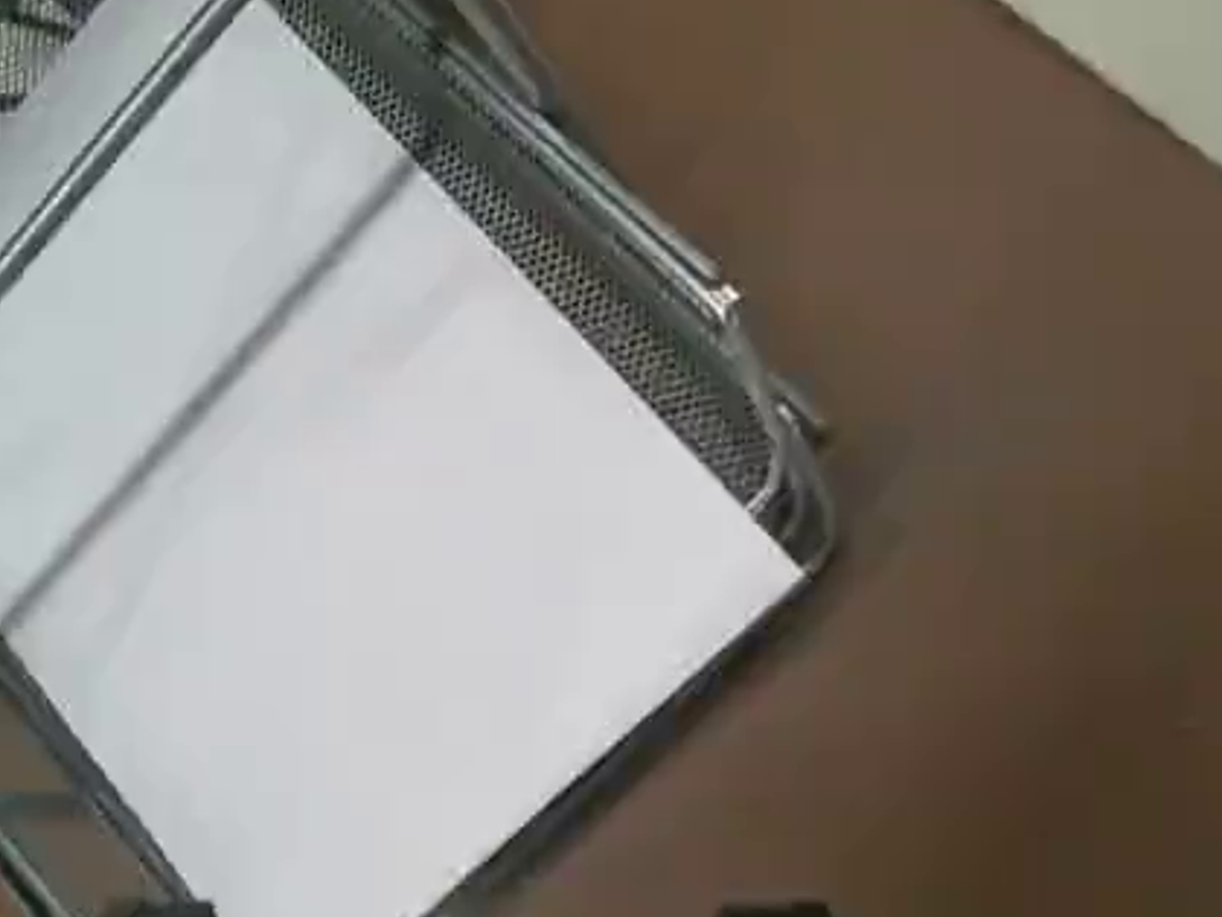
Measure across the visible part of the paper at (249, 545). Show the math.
Physical size ~ 20.7 cm
Edge pixels: (64, 714), (531, 289)
Size in pixels = sqrt((531 - 64)**2 + (714 - 289)**2) = 631 px
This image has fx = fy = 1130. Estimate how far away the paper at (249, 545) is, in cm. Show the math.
Distance = focal length * physical size / size in pixels = 1130 * 20.7 / 631 = 37.1 cm
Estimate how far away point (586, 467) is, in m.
0.33
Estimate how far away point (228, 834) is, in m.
0.36
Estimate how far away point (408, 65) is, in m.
0.33
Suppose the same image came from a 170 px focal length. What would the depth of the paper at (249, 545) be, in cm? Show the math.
Distance = focal length * physical size / size in pixels = 170 * 20.7 / 631 = 5.6 cm
